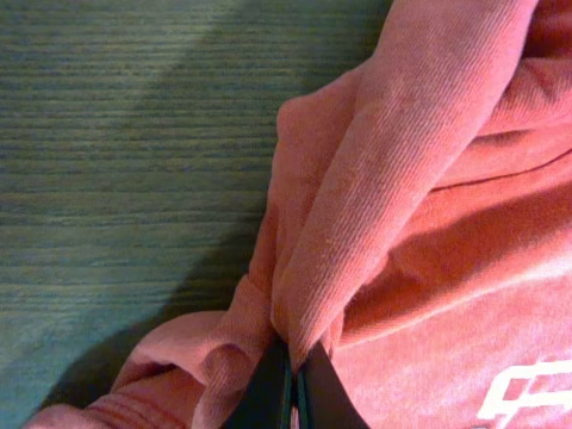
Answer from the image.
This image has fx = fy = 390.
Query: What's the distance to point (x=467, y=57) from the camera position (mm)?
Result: I'd estimate 93 millimeters.
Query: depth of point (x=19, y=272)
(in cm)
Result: It's 12.9 centimeters away.
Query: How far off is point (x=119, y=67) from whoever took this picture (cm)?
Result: Around 12.7 centimeters.
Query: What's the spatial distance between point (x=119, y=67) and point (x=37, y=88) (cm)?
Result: Somewhere around 2.7 centimeters.
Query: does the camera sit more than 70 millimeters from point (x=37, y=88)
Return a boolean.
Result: True
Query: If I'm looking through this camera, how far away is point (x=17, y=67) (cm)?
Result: I'd say 12.5 centimeters.
